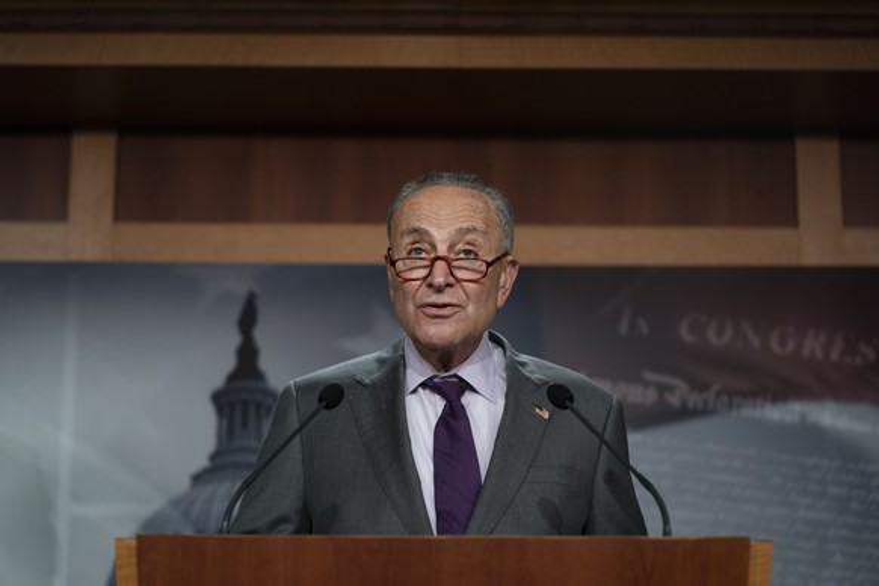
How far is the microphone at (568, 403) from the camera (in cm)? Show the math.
Edge pixels: (549, 384), (671, 527)
Physical size across the line of sight ≈ 20.0 cm
Apparent size = √((671 − 549)² + (527 − 384)²) = 188 px
Focal length ≈ 2540 px
Depth = focal length × physical size ÷ apparent size = 2540 × 20.0 ÷ 188 = 270.2 cm
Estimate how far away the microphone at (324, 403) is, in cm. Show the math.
Edge pixels: (340, 385), (220, 524)
Physical size across the line of sight ≈ 19.2 cm
Apparent size = √((340 − 220)² + (524 − 385)²) = 184 px
Depth = focal length × physical size ÷ apparent size = 2540 × 19.2 ÷ 184 = 265.0 cm
